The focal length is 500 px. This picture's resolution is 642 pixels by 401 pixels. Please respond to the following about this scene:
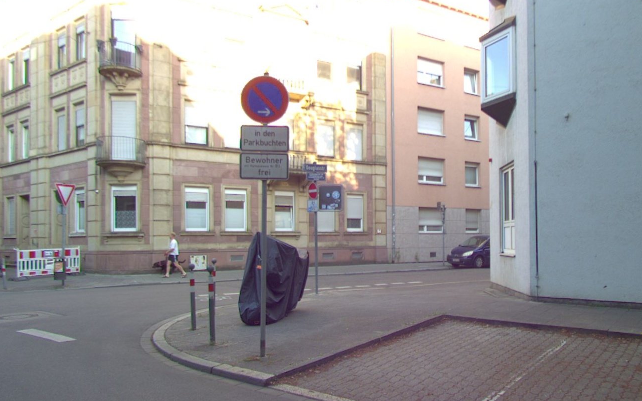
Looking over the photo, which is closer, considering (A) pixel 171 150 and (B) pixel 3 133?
(A) pixel 171 150

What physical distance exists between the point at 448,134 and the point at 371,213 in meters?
7.00

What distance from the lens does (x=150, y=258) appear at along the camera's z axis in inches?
802

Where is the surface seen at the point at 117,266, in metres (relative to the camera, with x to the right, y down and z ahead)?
(-7.86, 2.52, 20.13)

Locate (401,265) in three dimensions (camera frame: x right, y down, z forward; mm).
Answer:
(4339, 3320, 25911)

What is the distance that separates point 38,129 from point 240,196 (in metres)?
9.98

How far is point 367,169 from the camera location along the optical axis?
25632 millimetres

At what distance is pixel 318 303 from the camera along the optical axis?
36.5 ft

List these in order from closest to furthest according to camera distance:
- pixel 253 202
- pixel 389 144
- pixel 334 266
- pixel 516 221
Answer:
pixel 516 221, pixel 253 202, pixel 334 266, pixel 389 144

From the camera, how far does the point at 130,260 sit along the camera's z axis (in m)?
20.2

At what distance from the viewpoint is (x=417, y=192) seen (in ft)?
88.2

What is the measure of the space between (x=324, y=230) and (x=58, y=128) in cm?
1279

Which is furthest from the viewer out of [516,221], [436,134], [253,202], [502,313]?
[436,134]

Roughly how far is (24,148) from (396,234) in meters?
19.0

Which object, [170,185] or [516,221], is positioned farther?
[170,185]

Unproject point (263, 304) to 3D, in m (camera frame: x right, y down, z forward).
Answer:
(-0.92, 1.65, 8.12)

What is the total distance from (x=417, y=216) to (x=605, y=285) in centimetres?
1809

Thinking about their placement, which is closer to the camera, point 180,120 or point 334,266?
point 180,120

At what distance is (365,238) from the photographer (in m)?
25.3

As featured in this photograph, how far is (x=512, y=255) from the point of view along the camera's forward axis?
10851mm

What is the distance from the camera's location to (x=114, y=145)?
20813 mm

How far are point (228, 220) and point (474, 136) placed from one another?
16.1 meters

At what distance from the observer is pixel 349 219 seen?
2510cm
